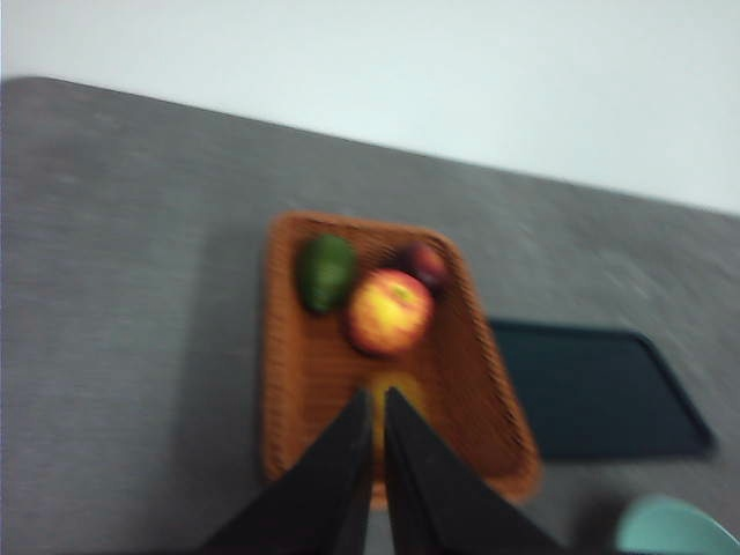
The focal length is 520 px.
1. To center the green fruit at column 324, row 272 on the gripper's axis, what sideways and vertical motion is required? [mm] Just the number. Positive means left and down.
[49, 85]
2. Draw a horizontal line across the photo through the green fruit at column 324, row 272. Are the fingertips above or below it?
below
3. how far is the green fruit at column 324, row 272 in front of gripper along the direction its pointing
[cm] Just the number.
32.9
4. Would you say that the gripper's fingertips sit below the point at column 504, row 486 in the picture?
no
